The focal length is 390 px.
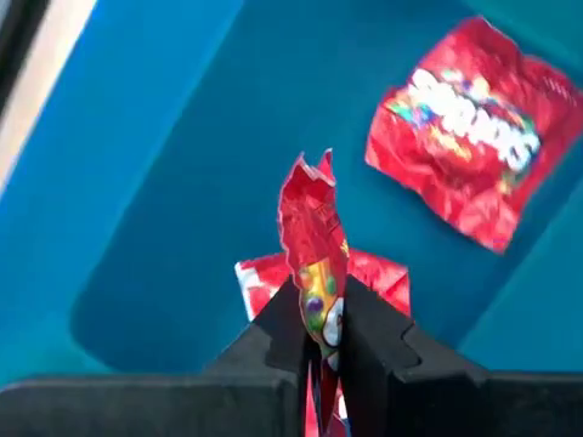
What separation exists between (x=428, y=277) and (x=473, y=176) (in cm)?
4.7

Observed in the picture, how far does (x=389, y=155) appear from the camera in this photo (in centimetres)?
15.9

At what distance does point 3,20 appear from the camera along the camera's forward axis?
0.17 meters

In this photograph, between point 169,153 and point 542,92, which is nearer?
point 542,92

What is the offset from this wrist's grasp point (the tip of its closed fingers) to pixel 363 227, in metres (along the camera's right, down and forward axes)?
(0.024, -0.016, 0.067)

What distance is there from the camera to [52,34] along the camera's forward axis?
18.6cm

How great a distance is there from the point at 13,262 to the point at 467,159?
180 mm

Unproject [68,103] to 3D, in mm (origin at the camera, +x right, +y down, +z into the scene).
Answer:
(-72, -37, 126)

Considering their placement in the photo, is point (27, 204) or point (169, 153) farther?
point (169, 153)

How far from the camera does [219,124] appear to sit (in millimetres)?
181

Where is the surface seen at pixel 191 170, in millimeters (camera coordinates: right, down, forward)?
(-47, -23, 184)

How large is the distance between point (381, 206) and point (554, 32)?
94mm

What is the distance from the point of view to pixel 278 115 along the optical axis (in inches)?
7.00

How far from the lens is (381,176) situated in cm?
17.4

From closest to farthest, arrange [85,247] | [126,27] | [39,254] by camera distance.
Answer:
[126,27], [39,254], [85,247]

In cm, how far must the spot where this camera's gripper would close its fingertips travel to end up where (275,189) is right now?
8.0

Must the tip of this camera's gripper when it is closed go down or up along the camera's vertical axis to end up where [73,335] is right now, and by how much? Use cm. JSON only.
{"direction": "down", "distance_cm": 4.0}

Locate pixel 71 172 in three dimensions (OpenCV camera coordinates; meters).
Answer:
(-0.083, -0.017, 0.145)

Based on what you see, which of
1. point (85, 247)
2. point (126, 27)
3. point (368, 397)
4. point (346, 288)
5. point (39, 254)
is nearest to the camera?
point (368, 397)

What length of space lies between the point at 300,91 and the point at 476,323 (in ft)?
0.42

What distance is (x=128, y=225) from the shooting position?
190 mm

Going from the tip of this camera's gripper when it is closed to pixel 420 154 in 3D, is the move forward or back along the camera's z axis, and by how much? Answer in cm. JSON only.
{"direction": "forward", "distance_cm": 4.9}

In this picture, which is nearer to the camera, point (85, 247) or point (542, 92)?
point (542, 92)

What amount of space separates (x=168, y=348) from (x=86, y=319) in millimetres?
45

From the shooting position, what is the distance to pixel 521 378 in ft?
0.12

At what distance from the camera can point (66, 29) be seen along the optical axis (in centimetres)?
18.6

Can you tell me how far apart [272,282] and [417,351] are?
108 millimetres
